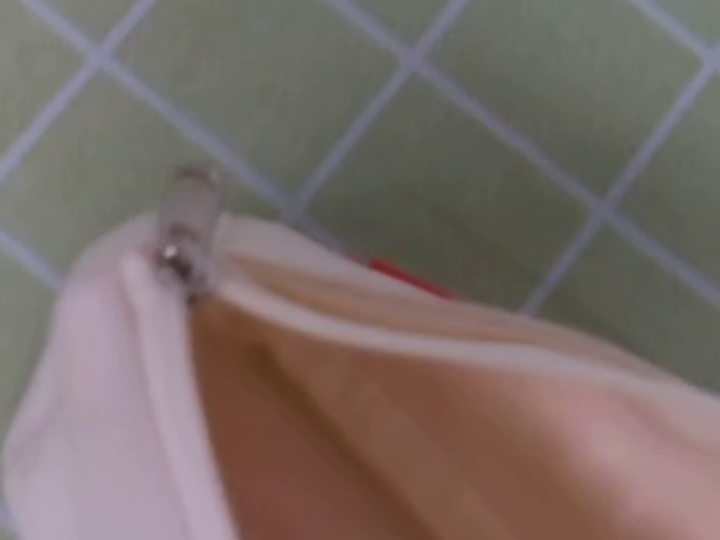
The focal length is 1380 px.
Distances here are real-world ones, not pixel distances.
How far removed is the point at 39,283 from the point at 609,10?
0.444ft

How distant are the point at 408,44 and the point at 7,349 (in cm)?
10.6

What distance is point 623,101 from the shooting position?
304mm

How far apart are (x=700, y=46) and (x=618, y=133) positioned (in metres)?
0.028

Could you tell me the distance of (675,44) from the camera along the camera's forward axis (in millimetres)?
310

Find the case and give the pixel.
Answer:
[131,491]

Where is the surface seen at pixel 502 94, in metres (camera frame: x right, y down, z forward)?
(0.030, -0.037, 0.300)

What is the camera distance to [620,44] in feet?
1.009

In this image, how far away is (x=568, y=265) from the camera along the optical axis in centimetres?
29.3

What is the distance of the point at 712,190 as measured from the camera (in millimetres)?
303

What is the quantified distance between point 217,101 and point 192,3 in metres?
0.022

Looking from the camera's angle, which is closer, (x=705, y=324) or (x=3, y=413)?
(x=3, y=413)

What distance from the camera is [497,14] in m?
0.304

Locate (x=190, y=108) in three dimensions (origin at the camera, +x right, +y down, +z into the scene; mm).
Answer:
(-35, -33, 286)

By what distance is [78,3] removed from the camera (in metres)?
0.287

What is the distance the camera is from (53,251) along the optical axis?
0.273 meters
